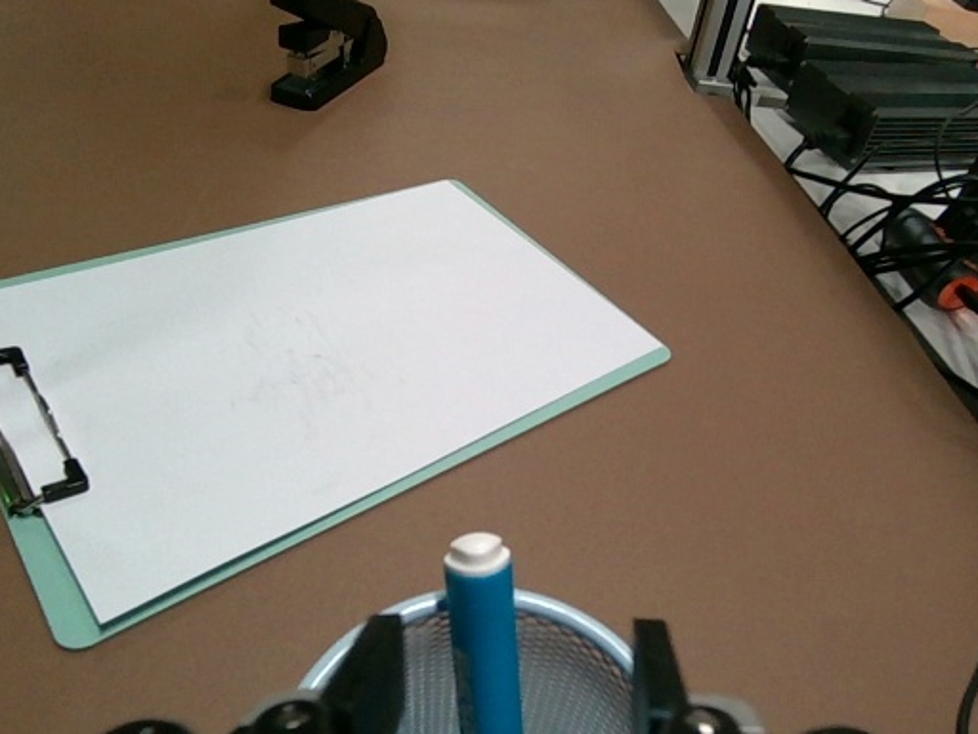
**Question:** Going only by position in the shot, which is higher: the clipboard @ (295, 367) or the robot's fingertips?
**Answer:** the clipboard @ (295, 367)

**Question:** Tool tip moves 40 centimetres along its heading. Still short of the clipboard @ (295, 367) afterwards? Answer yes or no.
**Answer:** no

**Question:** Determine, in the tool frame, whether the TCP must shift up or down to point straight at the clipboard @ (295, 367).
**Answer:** up

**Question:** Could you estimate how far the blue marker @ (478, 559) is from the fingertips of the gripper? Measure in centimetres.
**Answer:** 2.5 centimetres

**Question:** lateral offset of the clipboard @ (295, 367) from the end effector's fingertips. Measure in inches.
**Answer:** left: 4.8 inches

